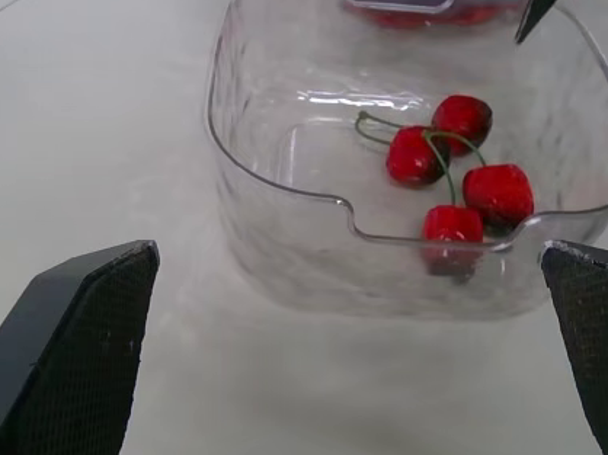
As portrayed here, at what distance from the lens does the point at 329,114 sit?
0.302 m

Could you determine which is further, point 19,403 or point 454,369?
point 454,369

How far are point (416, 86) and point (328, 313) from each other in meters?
0.160

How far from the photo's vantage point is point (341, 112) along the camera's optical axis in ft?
0.994

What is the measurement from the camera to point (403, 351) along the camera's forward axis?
0.218m

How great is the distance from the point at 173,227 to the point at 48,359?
0.616ft

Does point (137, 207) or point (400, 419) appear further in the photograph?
point (137, 207)

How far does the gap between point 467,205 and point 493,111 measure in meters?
0.087

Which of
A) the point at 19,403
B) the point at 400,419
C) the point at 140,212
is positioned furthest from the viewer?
the point at 140,212

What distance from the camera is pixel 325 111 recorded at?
302 mm

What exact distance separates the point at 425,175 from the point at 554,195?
0.067m

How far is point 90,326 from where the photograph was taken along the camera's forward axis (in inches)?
2.81

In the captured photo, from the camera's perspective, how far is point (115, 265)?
8.3cm

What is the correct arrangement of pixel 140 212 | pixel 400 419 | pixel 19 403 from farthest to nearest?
pixel 140 212 → pixel 400 419 → pixel 19 403

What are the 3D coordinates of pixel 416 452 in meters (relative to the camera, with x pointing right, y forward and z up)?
(0.038, 0.192, -0.075)

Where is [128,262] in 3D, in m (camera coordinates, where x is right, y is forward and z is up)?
(-0.026, 0.086, -0.005)

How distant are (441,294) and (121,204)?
144 millimetres

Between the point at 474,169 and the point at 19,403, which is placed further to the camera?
the point at 474,169

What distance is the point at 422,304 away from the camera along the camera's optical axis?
9.12 inches

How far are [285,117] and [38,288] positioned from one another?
9.29 inches

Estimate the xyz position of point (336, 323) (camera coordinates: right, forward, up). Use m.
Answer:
(0.013, 0.224, -0.037)

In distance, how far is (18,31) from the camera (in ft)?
1.118

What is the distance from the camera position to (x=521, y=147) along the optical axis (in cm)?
29.6
